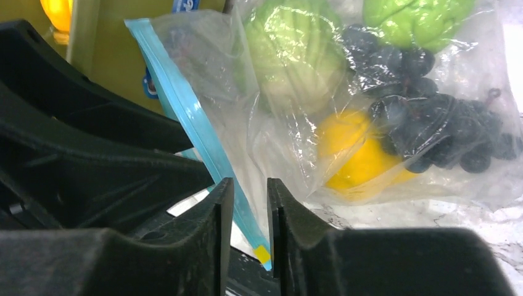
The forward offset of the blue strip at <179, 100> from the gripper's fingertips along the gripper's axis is 2.5 centimeters.
